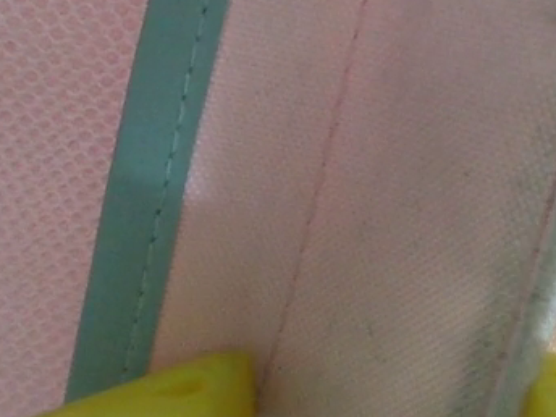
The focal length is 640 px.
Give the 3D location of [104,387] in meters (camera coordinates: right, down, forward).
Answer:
(-0.022, 0.023, 0.087)

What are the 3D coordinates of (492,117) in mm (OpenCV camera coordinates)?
(25, -10, 71)

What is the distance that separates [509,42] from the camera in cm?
6.9

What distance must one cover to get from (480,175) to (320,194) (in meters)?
0.020

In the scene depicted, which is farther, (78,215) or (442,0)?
(78,215)

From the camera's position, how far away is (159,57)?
79 millimetres

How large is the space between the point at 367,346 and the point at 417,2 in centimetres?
4.2

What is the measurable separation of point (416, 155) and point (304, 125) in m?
0.014

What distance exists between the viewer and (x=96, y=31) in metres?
0.088

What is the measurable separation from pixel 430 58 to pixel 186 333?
0.047 metres

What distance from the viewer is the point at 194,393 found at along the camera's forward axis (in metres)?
0.081

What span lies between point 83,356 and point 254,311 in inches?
0.89

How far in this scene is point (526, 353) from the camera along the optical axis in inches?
2.85

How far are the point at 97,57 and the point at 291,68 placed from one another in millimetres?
29

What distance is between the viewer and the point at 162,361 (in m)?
0.087

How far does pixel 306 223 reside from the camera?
80 mm

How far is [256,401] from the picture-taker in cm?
9.6

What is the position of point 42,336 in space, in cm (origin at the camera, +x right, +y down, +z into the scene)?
(-3.4, 1.8, 9.9)

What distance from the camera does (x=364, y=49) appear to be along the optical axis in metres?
0.074
